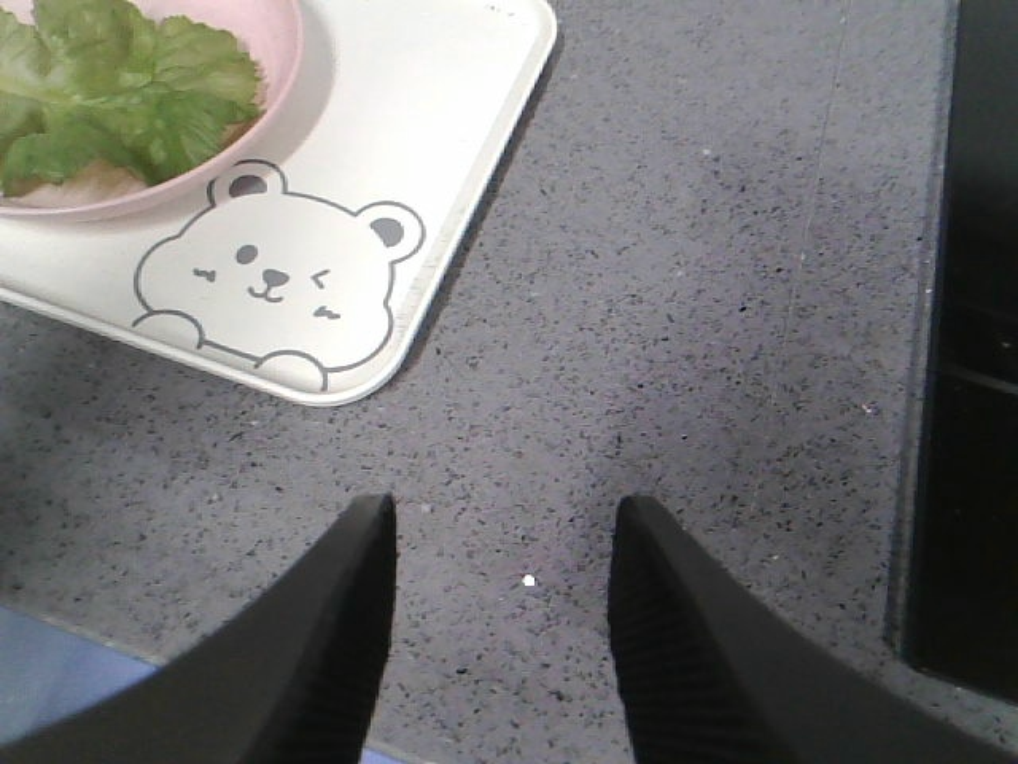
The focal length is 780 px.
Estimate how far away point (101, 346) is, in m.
0.325
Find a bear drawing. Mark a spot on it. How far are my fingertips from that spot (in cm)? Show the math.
Where the fingertips would meet: pixel (511, 552), depth ~ 12.0 cm
Bear drawing: pixel (277, 274), depth ~ 34.5 cm
Ahead = object depth - fingertip depth = 34.5 - 12.0 = 22.5 cm
Right of the fingertips ~ -10.3 cm
Down from the fingertips ~ -6.6 cm
Straight-line distance = sqrt(ahead**2 + right**2 + down**2) = sqrt(22.5**2 + (-10.3)**2 + (-6.6)**2) = 25.6 cm
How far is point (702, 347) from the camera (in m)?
0.339
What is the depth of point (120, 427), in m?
0.307
